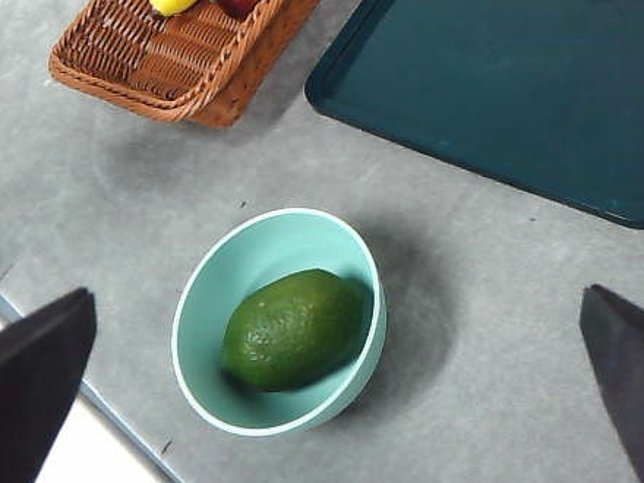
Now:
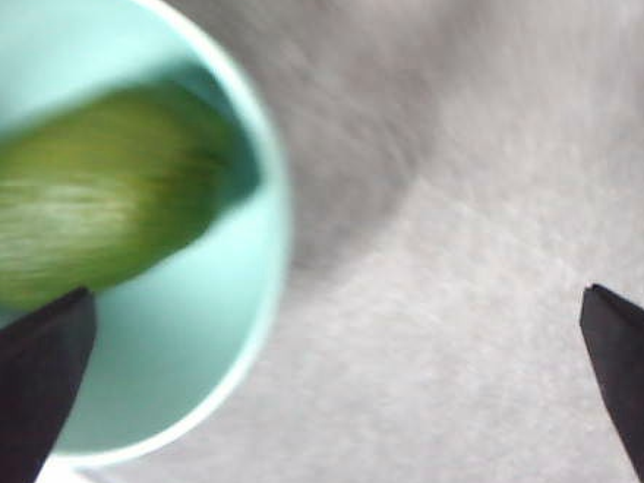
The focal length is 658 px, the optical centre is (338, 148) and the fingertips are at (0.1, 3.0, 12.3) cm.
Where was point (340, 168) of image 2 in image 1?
[416, 336]
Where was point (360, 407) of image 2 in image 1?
out of view
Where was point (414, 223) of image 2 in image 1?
[457, 368]
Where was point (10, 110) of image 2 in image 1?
[263, 283]
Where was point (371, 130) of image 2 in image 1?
[433, 315]
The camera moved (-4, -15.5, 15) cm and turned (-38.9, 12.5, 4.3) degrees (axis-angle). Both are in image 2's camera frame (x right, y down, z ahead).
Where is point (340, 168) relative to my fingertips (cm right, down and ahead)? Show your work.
In image 1: (416, 336)
Lens distortion: small
With the camera's turn undone = (416, 336) rotated by (38.9, -12.5, -4.3) degrees = (263, -133)
Parallax in y = -133 - 168 = -301 px
Pixels from centre = -133 - 148 = -281 px
Depth = (focal length × move down - pixels from centre × move ahead) / parallax = (658 × (-15.5) - (-281) × 15) / (-301) = (-10199 - (-4215)) / (-301) = -5984 / (-301) = 19.9 cm
Right of the camera = (x - centre x) × depth / focal length = (340 - 338) × 19.9 / 658 = 0.1 cm
Down from the camera = (y - centre y) × depth / focal length = (168 - 148) × 19.9 / 658 = 0.6 cm
From the fingertips = (right, down, depth) - fingertips = (0.1, 0.6, 19.9) - (0.1, 3.0, 12.3) = (0.0, -2.4, 7.6) cm
Would closing now pinch that exact spot? no
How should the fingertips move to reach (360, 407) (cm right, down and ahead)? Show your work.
In image 1: out of view, so can't triangulate
Depth ≈ 20.6 cm
Right of the camera = (x - centre x) × depth / focal length = (360 - 338) × 20.6 / 658 = 0.7 cm
Down from the camera = (y - centre y) × depth / focal length = (407 - 148) × 20.6 / 658 = 8.1 cm
From the fingertips = (right, down, depth) - fingertips = (0.7, 8.1, 20.6) - (0.1, 3.0, 12.3) = (0.6, 5.1, 8.3) cm
Would closing now pinch that exact spot? no
